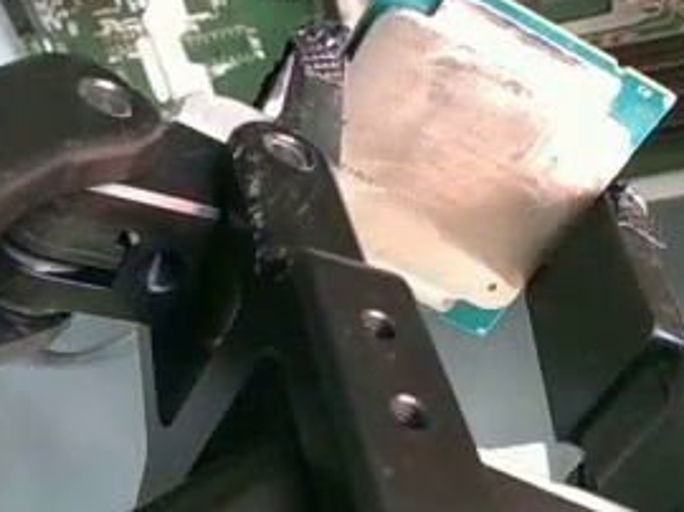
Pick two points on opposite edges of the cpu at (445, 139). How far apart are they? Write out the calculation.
True size ≈ 4.0 cm
Edge pixels: (342, 80), (577, 215)
Size in the image = sqrt((577 - 342)^2 + (215 - 80)^2) = 271 px
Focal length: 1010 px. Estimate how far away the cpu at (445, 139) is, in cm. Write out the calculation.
Distance = focal length * true size / size in the image = 1010 * 4.0 / 271 = 14.9 cm
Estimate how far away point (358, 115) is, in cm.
14.1
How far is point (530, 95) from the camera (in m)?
0.139
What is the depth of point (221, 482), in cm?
7.4
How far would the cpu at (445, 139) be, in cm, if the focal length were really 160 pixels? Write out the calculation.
Distance = focal length * true size / size in the image = 160 * 4.0 / 271 = 2.4 cm
